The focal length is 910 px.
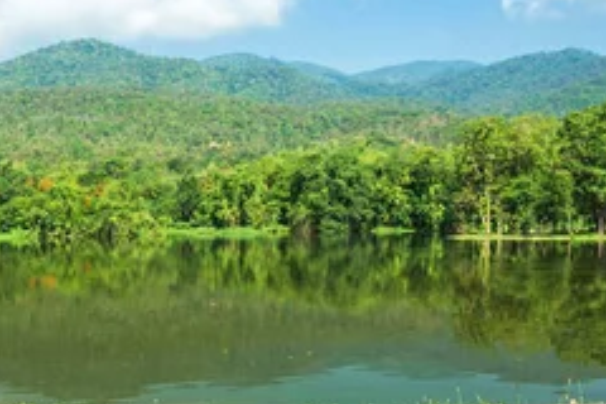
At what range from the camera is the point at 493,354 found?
62.3ft

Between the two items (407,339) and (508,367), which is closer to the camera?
(508,367)

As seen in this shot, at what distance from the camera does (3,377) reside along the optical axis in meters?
15.6

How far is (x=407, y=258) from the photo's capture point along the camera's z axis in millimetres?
49572

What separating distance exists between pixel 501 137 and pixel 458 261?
92.6 ft

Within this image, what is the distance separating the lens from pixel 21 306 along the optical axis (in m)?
27.9

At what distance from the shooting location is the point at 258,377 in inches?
617

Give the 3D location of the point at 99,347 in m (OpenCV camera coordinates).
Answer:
(-4.42, 3.17, 19.42)

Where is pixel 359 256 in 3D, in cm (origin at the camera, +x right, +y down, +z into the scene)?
(303, 313, 5258)

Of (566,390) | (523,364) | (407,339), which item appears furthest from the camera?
(407,339)

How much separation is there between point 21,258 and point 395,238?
29.8m

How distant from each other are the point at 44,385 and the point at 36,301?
50.2 feet

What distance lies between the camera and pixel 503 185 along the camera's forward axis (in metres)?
71.8

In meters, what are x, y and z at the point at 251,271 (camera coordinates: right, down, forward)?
(-2.41, 3.22, 42.28)

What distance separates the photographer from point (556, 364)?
1783 centimetres

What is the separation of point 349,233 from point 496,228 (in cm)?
1184

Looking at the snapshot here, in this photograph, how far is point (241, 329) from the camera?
891 inches

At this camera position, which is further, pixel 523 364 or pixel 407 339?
pixel 407 339

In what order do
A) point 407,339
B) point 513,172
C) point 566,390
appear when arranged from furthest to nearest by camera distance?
point 513,172, point 407,339, point 566,390

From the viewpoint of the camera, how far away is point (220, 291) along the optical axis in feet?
108

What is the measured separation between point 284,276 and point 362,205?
40.7 m

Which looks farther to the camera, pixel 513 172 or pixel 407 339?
pixel 513 172

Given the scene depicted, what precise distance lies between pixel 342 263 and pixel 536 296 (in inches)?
697
